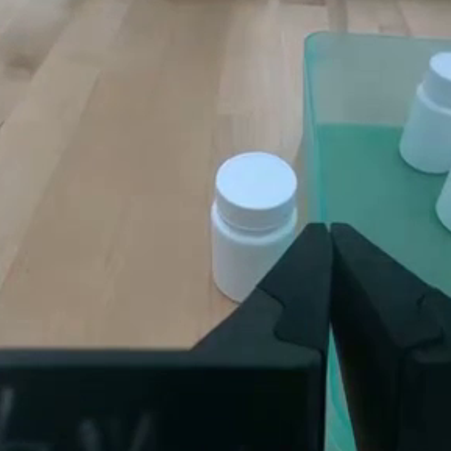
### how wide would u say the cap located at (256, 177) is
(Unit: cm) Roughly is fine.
Approx. 3 centimetres.

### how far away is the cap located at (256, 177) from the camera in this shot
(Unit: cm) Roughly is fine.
Approx. 22 centimetres.

